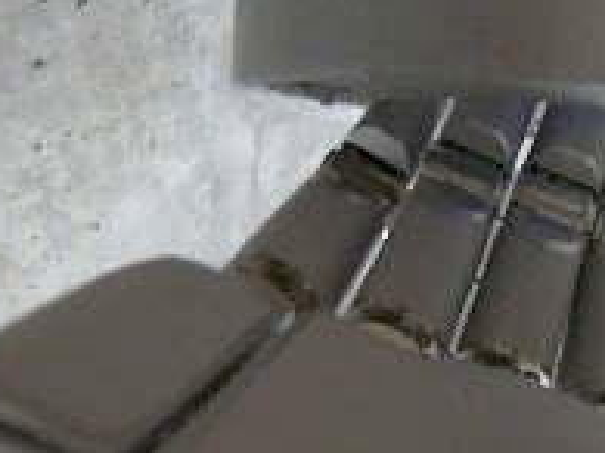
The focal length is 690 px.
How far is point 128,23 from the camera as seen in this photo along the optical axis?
688mm

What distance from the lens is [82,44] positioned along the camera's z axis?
25.99 inches

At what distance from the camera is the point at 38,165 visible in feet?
2.266

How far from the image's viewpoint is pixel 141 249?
2.833ft
